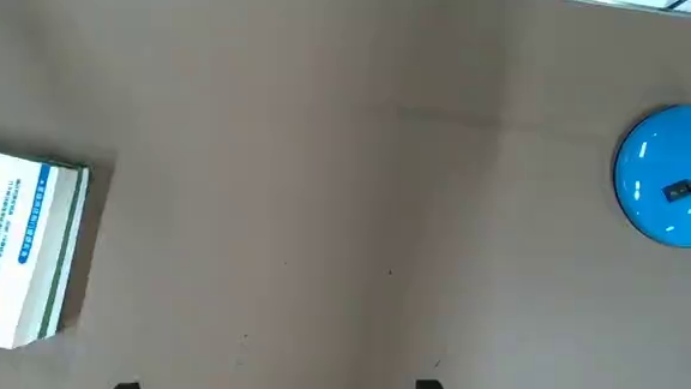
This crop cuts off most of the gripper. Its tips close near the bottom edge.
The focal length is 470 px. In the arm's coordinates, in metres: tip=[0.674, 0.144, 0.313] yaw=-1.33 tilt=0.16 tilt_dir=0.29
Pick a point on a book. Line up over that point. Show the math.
Book: at (1, 213)
Where the gripper would land: (303, 290)
Offset right in the image ≈ -0.270 m
Offset up in the image ≈ 0.076 m
Image right, in the arm's axes = (cos(yaw), sin(yaw)) = (cos(-1.33), sin(-1.33)) = (0.238, -0.971)
Image up, in the arm's axes = (-sin(yaw), cos(yaw)) = (0.971, 0.238)
Move = offset right × image right + offset up × image up = -0.270 × (0.238, -0.971) + 0.076 × (0.971, 0.238) = (0.010, 0.280) m
Goal = tip + move = (0.674, 0.144) + (0.010, 0.280) = (0.684, 0.424) m
Distance to move = √(0.010² + 0.280²) = 0.280 m
Lined up before moving (within 0.02 m)? 0.280 ≥ 0.02, so no
